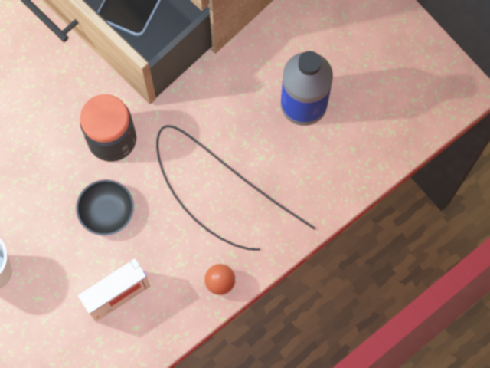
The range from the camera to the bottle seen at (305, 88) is 1.53 meters.
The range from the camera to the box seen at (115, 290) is 1.51 meters.
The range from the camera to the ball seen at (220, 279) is 1.54 meters.
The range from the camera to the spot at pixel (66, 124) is 1.65 meters.
